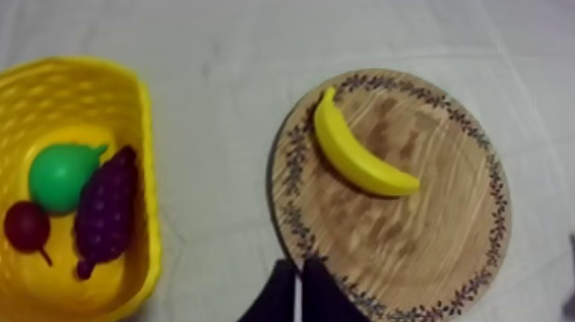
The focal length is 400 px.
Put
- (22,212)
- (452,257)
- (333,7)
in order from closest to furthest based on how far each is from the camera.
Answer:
1. (22,212)
2. (452,257)
3. (333,7)

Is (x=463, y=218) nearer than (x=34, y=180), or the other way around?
(x=34, y=180)

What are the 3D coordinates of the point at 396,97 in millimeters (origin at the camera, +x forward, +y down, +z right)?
(458, -77, 131)

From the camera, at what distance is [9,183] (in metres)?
0.316

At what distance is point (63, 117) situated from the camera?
34.8 centimetres

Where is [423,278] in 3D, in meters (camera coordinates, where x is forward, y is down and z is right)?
(0.383, 0.123, 0.142)

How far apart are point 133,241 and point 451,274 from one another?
32.4 centimetres

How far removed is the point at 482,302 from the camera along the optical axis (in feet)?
1.256

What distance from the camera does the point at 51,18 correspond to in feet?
1.441

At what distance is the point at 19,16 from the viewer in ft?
1.419

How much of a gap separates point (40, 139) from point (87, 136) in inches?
2.09

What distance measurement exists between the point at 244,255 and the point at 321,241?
0.078 meters

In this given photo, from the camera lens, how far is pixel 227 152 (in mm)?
420

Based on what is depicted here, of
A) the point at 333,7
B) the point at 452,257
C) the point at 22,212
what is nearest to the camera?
the point at 22,212

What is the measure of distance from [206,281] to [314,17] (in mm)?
360

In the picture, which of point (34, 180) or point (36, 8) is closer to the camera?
point (34, 180)

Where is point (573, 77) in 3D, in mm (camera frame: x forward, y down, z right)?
(540, -148, 496)

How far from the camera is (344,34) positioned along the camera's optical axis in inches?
19.75

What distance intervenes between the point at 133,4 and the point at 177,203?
28.0 centimetres

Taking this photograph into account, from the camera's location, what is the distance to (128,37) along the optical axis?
1.471ft

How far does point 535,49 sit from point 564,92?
0.290 feet

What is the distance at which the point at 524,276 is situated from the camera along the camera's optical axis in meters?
0.399

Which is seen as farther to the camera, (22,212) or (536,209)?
(536,209)
